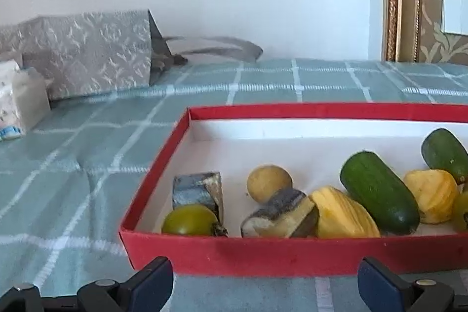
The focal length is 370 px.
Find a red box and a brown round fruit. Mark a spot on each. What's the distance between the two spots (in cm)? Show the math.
Red box: at (307, 136), depth ≈ 35.4 cm
Brown round fruit: at (265, 180), depth ≈ 25.3 cm
Offset across the image ≈ 5.7 cm
Depth offset = 35.4 − 25.3 = 10.1 cm
Distance = √(offset across the image² + depth offset²) = √(5.7² + 10.1²) = 11.6 cm
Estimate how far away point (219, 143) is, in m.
0.351
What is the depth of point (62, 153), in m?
0.356
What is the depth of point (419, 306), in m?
0.085
